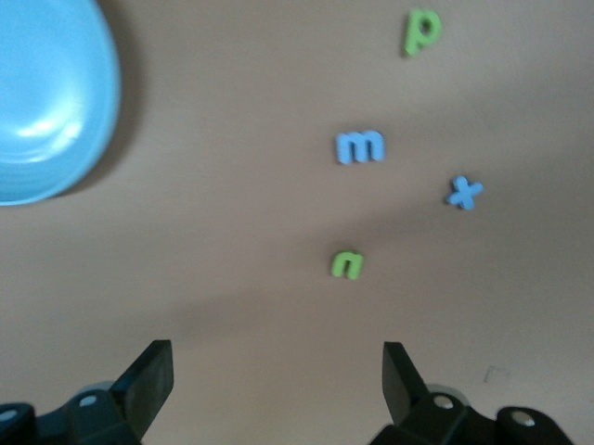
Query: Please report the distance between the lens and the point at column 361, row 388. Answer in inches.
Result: 14.1 in
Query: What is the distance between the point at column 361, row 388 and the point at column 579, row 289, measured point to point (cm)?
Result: 23.1 cm
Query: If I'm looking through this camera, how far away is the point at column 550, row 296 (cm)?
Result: 34.3 cm
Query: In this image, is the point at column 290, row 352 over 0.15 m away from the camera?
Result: Yes
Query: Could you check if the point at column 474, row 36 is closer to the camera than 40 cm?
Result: Yes
